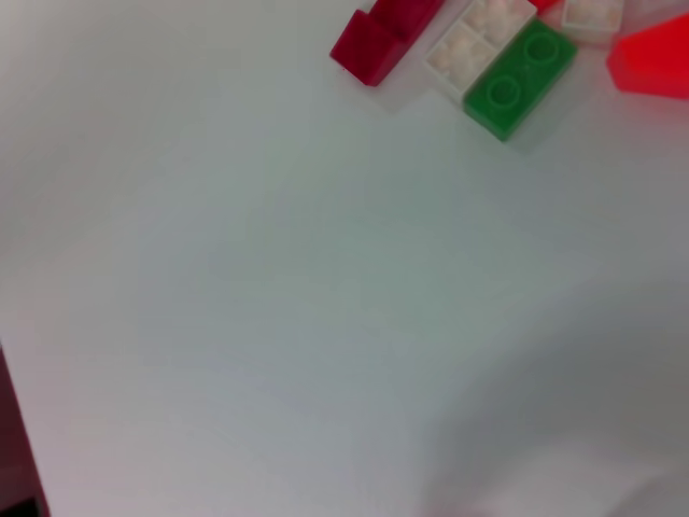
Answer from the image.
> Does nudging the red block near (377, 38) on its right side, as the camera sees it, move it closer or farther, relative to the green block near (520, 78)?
farther
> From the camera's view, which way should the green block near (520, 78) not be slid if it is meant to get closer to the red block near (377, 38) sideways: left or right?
right
